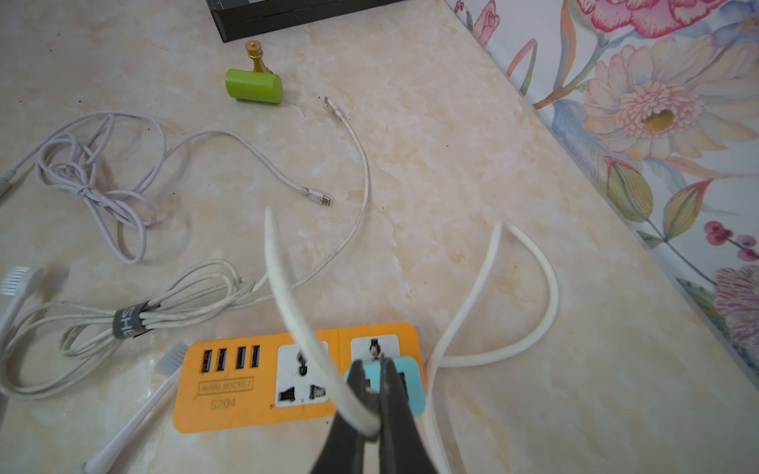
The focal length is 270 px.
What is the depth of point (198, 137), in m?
0.299
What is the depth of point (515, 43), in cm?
38.5
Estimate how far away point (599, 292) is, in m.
0.244
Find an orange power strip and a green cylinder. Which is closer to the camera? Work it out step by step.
Orange power strip: at (249, 382), depth ≈ 16.8 cm
Green cylinder: at (249, 86), depth ≈ 30.6 cm
Comparison: 16.8 < 30.6
Closer: orange power strip
